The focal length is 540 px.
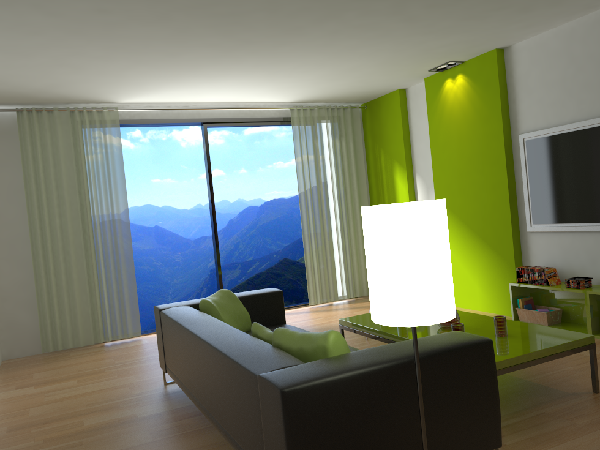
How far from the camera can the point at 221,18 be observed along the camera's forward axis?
149 inches

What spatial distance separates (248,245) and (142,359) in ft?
26.1

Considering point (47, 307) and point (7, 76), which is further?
point (47, 307)

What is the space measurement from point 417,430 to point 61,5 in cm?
311

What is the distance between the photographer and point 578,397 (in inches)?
126

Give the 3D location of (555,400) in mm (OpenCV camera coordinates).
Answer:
(1501, 1028, 3197)

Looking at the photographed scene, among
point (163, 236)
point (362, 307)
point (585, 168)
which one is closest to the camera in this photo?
point (585, 168)

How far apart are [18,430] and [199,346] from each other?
1566 millimetres

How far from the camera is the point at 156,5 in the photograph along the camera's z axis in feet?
11.3

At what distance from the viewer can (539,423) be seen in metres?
2.90

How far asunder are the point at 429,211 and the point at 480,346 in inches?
34.8

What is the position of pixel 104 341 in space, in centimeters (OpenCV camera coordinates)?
(-215, 128, 595)

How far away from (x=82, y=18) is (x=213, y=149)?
9.35 metres

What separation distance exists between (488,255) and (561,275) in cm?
79

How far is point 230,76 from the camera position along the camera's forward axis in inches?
211

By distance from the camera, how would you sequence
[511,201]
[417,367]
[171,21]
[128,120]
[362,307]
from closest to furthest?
[417,367] → [171,21] → [511,201] → [128,120] → [362,307]

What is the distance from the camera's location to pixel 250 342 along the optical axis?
8.76 ft

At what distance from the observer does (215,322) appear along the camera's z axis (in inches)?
129

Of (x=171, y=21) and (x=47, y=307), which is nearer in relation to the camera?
(x=171, y=21)

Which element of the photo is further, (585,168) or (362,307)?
(362,307)

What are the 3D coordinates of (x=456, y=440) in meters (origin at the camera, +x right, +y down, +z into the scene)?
(0.65, 0.89, 2.25)

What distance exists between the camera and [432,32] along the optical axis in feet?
14.9

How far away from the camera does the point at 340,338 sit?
2.35 meters
